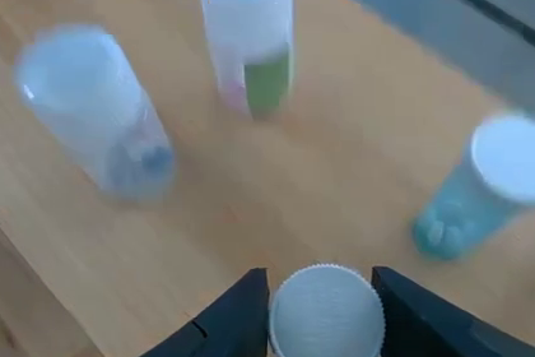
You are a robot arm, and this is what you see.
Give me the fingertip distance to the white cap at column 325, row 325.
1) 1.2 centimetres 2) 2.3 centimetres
2
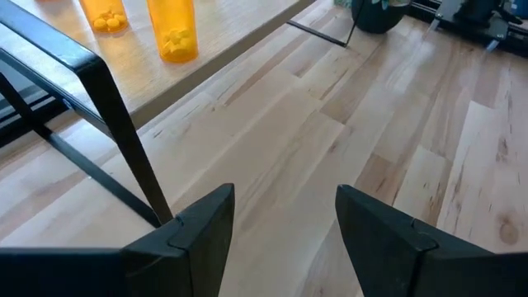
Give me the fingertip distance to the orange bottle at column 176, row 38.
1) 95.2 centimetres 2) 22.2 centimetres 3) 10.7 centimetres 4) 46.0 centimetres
3
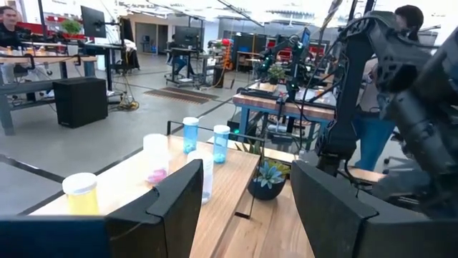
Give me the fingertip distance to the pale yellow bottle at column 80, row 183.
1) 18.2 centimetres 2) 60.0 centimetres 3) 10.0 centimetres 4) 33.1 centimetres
1
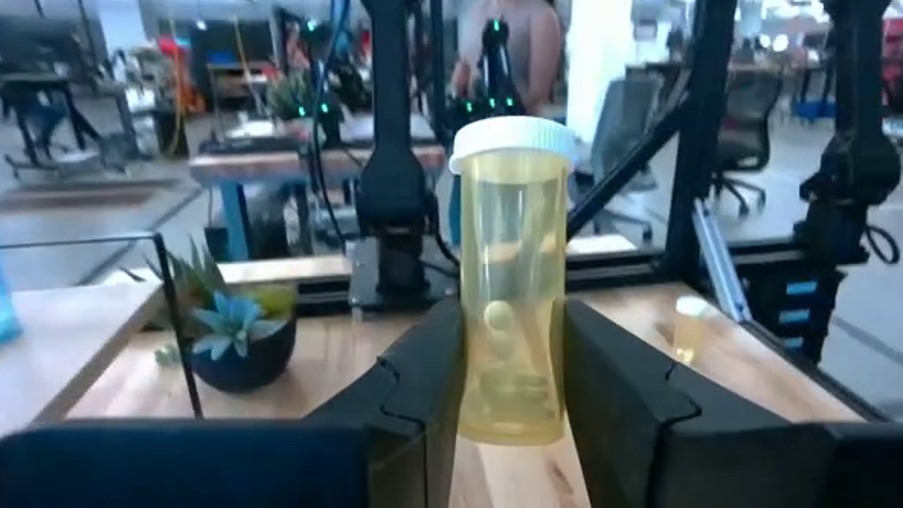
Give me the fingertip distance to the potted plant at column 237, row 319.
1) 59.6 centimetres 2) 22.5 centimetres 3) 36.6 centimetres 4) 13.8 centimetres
3
